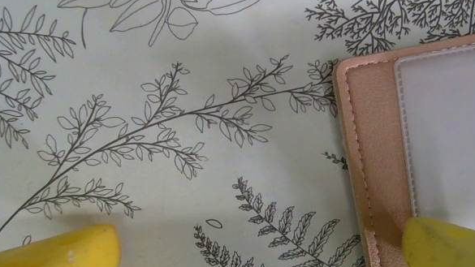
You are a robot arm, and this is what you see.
Is the salmon-brown folding card holder located at [425, 109] at a distance of less than 10 cm from the tips of the gripper fingers?
Yep
